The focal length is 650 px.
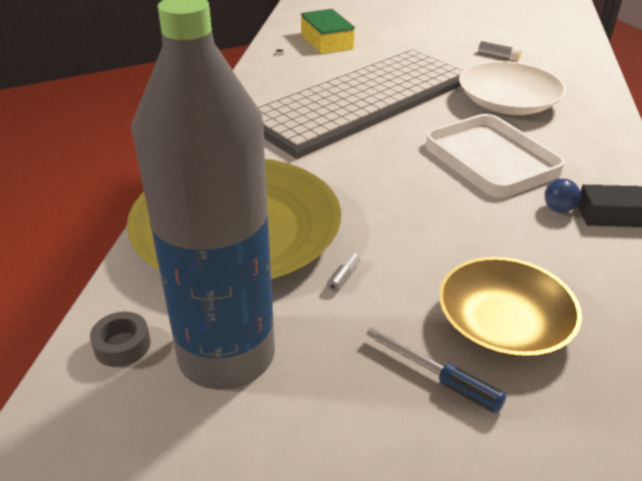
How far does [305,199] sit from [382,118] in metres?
0.232

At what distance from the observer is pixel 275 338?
1.969 ft

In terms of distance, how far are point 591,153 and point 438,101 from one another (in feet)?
0.763

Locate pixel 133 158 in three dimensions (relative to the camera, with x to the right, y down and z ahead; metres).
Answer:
(-0.695, -0.304, 2.417)

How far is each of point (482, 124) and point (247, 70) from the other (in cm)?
38.9

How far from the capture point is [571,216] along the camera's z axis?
0.750 metres

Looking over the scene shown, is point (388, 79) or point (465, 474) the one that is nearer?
point (465, 474)

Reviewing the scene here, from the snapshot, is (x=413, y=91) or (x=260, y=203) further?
(x=413, y=91)

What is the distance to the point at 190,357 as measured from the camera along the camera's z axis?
0.537 m

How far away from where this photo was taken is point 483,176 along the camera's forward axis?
781 mm

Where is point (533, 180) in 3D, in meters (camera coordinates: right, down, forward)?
(0.257, -0.072, 0.789)

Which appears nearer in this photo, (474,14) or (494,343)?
(494,343)

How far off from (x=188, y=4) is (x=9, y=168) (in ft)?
7.313

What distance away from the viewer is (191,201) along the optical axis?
0.431 m

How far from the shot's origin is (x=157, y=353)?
58.5cm

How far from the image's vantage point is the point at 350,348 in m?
0.591

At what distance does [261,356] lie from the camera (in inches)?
21.74
